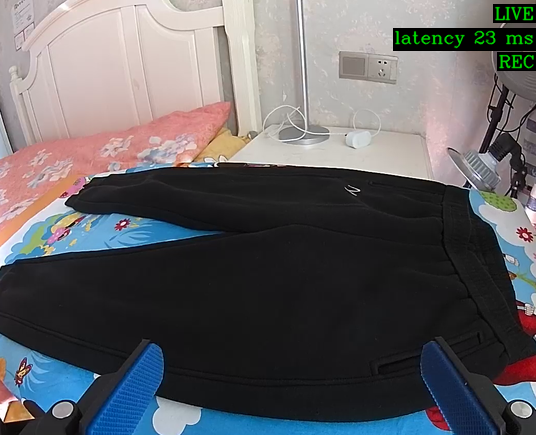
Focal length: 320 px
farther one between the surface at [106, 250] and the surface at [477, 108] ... surface at [477, 108]
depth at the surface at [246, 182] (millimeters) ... 557
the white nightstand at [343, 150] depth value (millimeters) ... 787
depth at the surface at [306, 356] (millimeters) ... 275
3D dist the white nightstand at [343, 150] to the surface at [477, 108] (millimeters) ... 448
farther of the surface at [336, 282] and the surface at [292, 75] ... surface at [292, 75]
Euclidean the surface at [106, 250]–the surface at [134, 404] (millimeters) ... 442
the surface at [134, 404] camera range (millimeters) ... 83
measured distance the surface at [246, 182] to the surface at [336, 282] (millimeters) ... 278
